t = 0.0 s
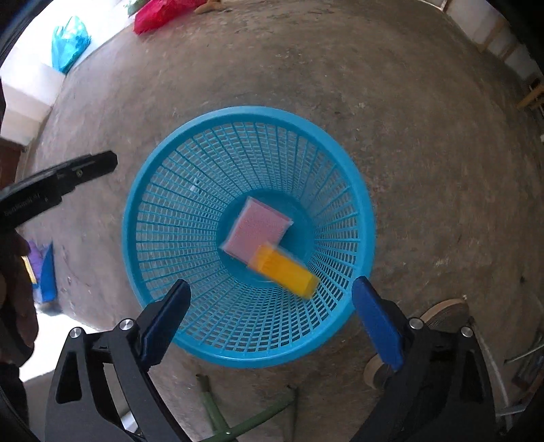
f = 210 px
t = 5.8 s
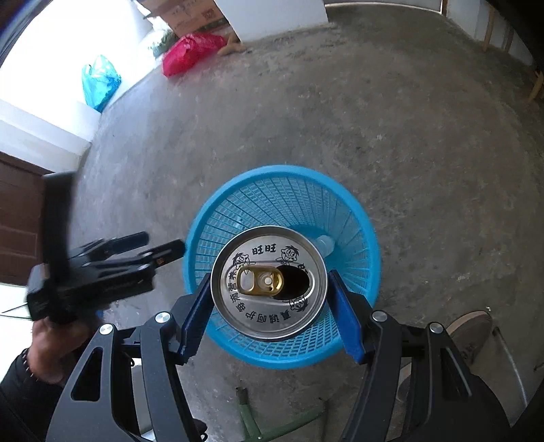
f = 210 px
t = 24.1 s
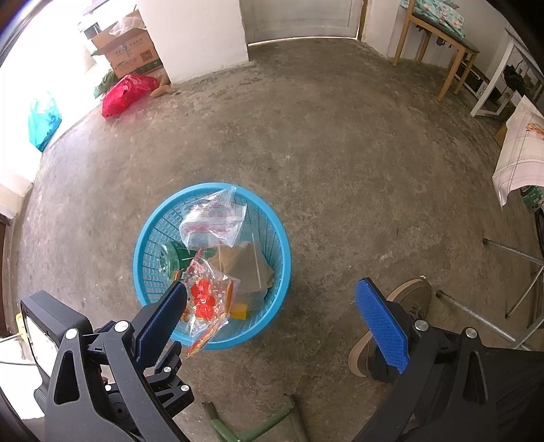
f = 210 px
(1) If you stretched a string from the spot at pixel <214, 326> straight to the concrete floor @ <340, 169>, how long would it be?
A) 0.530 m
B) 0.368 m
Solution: A
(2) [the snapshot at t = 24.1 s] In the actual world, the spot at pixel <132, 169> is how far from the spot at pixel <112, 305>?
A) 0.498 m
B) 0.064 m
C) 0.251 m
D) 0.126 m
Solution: A
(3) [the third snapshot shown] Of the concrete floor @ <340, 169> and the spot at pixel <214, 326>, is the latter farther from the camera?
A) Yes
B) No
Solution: B
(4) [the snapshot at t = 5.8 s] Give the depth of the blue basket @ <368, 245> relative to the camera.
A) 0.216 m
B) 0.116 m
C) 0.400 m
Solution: A
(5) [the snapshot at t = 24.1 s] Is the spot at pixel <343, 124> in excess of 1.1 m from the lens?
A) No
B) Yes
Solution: A
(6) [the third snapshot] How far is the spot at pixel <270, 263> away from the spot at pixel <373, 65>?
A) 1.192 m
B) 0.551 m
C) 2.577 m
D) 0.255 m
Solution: A
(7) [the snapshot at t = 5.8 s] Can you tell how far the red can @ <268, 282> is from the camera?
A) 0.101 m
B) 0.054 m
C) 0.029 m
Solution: A
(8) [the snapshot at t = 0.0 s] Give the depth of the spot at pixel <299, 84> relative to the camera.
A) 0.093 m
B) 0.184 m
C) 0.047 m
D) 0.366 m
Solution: D
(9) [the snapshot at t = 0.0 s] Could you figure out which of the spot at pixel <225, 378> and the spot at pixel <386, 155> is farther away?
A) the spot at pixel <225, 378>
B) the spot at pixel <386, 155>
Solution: A
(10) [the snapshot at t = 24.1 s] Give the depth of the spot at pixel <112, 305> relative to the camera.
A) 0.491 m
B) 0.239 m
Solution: A
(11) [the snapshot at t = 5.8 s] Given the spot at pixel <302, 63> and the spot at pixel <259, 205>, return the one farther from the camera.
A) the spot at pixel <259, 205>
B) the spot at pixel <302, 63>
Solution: B
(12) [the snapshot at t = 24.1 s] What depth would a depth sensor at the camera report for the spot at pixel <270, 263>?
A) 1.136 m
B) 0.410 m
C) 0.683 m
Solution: B
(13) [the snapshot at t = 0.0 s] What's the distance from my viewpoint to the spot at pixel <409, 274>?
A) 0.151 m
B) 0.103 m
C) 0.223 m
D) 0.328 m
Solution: D
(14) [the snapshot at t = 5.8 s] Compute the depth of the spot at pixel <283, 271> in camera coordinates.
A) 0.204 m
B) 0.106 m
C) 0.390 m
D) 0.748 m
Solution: B
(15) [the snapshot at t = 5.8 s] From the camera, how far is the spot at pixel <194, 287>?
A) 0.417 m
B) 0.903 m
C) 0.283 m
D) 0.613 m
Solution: C
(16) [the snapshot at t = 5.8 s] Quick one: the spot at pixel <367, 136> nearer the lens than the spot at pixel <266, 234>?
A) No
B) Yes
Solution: A
